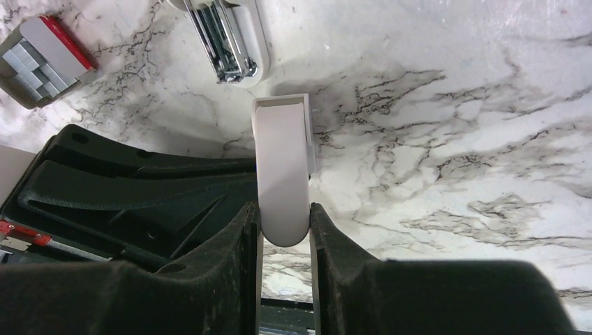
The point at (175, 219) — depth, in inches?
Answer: 6.8 in
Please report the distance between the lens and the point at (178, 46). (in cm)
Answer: 16.3 cm
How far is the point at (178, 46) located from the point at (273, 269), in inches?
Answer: 8.3 in
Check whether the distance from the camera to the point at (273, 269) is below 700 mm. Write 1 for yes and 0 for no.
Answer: 1
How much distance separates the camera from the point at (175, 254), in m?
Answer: 0.171 m
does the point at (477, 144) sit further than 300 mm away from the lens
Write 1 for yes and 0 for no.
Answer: 0
